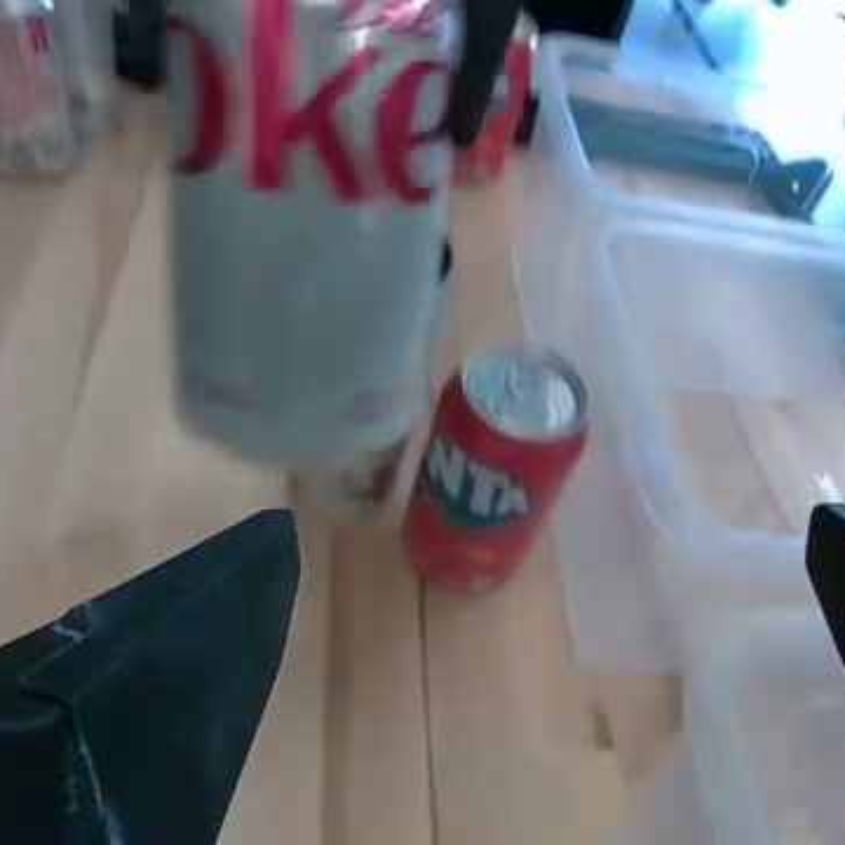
Prompt: how wide would u say the can at (x=508, y=437) is
Report lengths in centimetres.
Response: 5.8

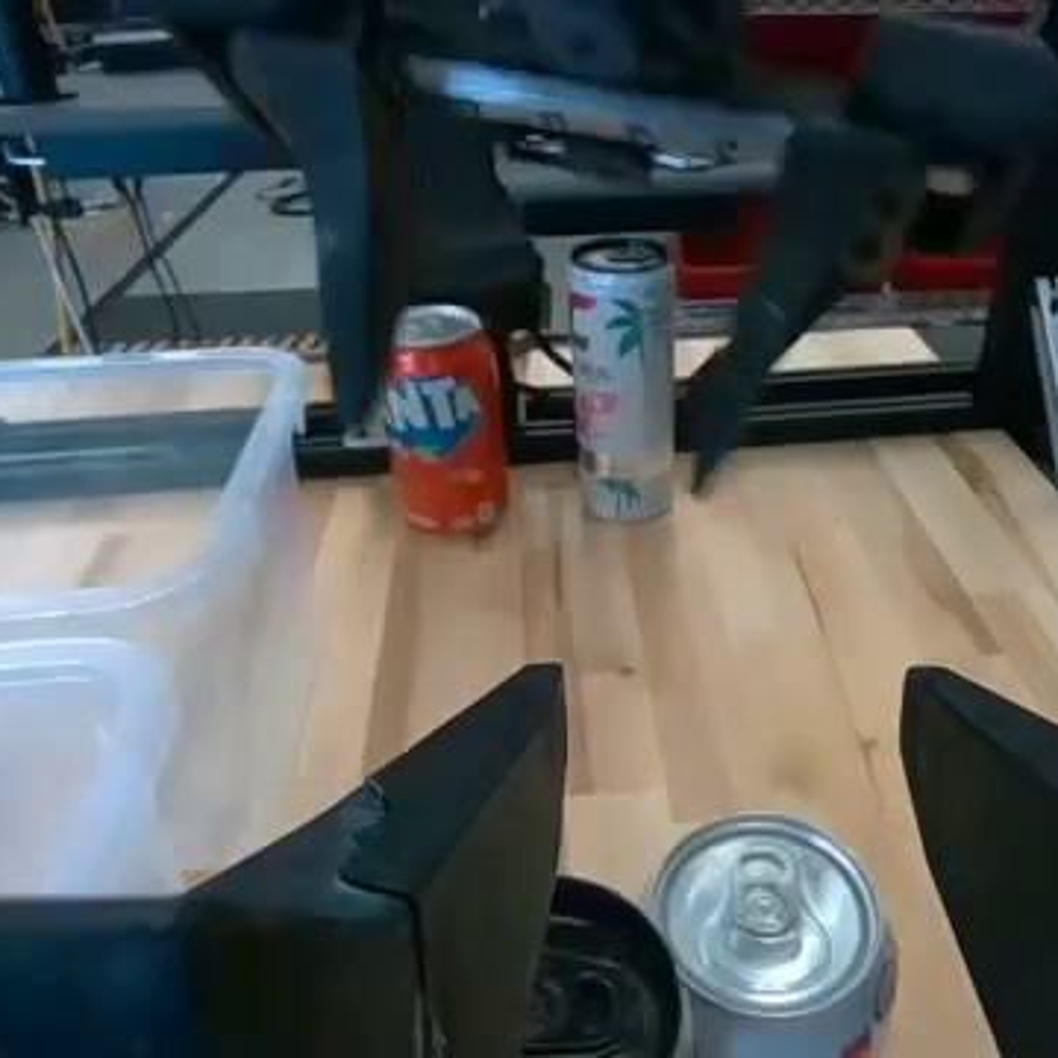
Prompt: how wide would u say the red can is
Report lengths in centimetres.
Response: 6.2

